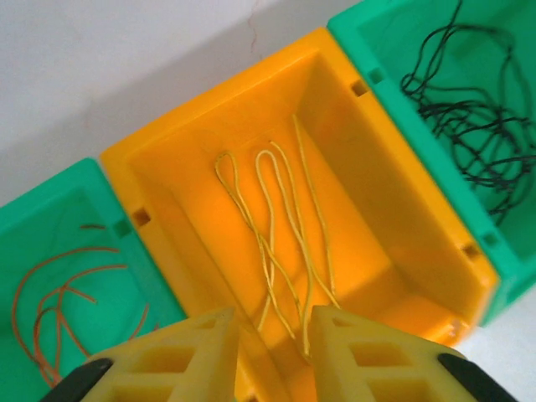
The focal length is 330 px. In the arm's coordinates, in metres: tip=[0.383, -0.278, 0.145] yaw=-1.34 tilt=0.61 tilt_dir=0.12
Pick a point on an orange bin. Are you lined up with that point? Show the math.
Orange bin: at (394, 251)
Where the gripper would land if lowered straight down: (258, 284)
Offset right in the image: about 0.084 m
Offset up in the image: about 0.019 m
Image right, in the arm's axes = (cos(yaw), sin(yaw)) = (cos(-1.34), sin(-1.34)) = (0.229, -0.973)
Image up, in the arm's axes = (-sin(yaw), cos(yaw)) = (0.973, 0.229)
Move = offset right * image right + offset up * image up = 0.084 * (0.229, -0.973) + 0.019 * (0.973, 0.229) = (0.038, -0.077) m
Goal = tip + move = (0.383, -0.278) + (0.038, -0.077) = (0.421, -0.355) m
Length of the move = sqrt(0.038^2 + (-0.077)^2) = 0.086 m
Lined up (within 0.02 m)? 0.086 >= 0.02, so no
